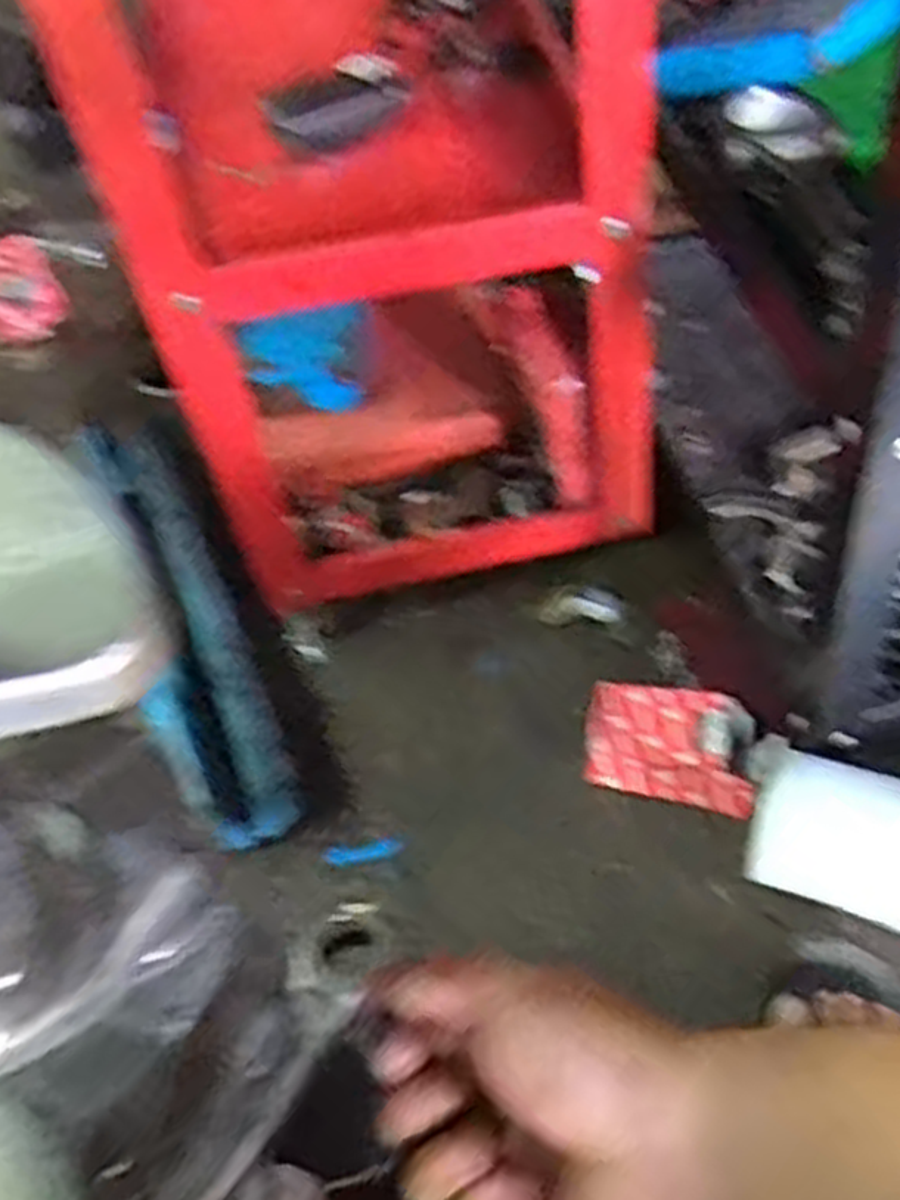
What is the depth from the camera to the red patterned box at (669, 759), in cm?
96.4
